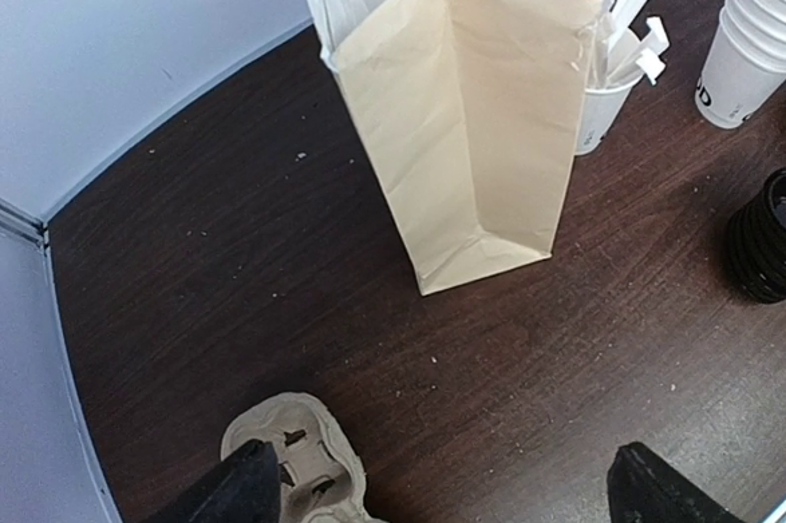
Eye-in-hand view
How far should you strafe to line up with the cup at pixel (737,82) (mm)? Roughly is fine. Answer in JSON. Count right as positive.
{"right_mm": 261}

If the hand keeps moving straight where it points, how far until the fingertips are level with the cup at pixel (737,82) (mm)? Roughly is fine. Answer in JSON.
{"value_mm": 295}

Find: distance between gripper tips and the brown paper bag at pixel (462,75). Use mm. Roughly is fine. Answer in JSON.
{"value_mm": 150}

